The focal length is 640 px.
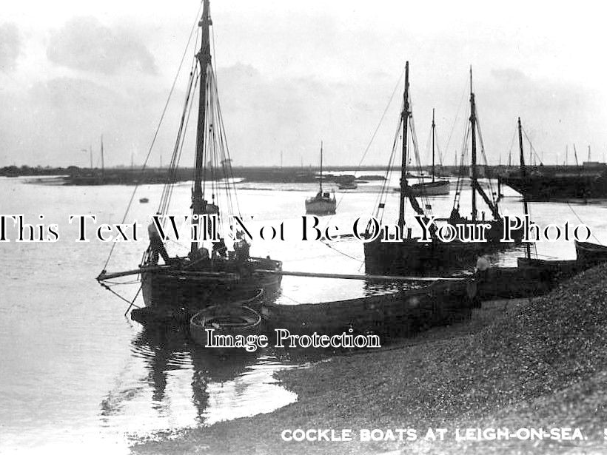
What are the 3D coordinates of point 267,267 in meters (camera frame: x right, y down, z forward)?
(-1.37, 1.53, 24.32)

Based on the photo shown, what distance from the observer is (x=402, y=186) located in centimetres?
3001

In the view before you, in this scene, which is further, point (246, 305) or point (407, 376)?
point (246, 305)

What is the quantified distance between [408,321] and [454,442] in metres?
9.63

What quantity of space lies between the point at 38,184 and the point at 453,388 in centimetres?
7109

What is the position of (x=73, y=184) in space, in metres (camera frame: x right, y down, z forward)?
(-27.88, -5.20, 76.77)

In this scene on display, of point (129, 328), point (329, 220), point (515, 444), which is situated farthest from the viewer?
point (329, 220)

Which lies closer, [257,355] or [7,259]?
[257,355]

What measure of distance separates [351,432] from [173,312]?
426 inches

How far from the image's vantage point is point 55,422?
1313 centimetres

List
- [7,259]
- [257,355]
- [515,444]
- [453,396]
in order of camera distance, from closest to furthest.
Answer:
[515,444] → [453,396] → [257,355] → [7,259]

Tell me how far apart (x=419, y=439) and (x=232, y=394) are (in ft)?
19.9

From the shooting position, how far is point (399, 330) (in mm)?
18395

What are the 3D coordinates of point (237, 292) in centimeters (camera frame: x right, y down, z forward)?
(-217, 216, 2107)

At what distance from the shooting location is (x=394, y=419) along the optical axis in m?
10.6

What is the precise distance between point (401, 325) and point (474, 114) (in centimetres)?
1799

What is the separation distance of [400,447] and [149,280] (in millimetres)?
13706

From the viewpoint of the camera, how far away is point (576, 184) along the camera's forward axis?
4522cm

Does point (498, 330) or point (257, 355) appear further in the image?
point (257, 355)

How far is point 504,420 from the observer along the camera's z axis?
9200mm

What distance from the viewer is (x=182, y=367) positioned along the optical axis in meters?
16.7

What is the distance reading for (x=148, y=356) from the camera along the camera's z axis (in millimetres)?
17926

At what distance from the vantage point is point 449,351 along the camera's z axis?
45.2ft
